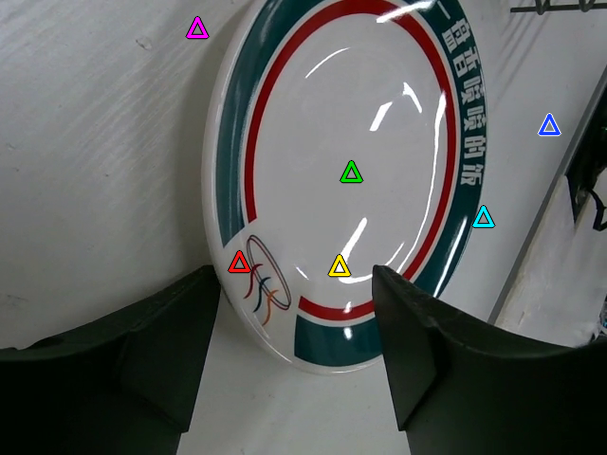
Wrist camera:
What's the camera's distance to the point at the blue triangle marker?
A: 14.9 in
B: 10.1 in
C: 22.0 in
A: 14.9 in
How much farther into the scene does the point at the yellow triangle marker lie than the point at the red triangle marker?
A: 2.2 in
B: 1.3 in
A: 2.2 in
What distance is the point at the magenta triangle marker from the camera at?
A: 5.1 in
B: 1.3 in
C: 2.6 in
A: 5.1 in
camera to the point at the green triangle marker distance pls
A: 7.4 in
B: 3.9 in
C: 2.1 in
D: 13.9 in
A: 7.4 in
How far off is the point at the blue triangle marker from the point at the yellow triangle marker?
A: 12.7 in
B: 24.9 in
A: 12.7 in
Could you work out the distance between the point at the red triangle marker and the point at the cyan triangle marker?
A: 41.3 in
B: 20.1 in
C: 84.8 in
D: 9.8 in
D: 9.8 in
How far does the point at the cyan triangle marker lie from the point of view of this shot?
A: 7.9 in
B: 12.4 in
B: 12.4 in
